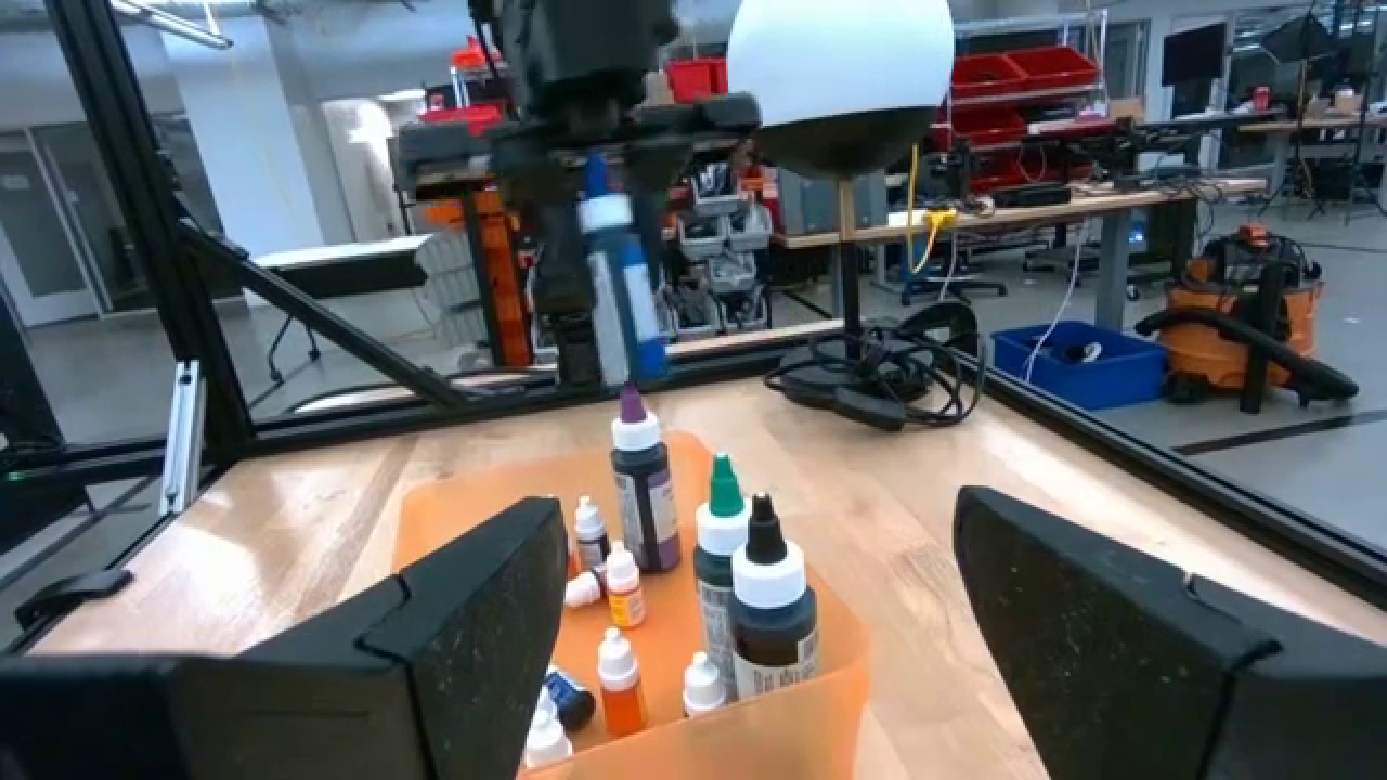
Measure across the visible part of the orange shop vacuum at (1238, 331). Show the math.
Real span ≈ 59.1 cm
Edge pixels: (1211, 243), (1261, 403)
Span in the image = √((1261 − 1211)² + (403 − 243)²) = 168 px
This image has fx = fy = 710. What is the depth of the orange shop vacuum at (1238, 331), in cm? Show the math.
Depth = focal length × real span / span in the image = 710 × 59.1 / 168 = 249.8 cm
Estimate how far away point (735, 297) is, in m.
2.37
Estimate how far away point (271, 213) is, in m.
4.51
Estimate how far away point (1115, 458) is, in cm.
49.5
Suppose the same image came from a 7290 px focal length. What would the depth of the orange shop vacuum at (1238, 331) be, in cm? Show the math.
Depth = focal length × real span / span in the image = 7290 × 59.1 / 168 = 2564.5 cm
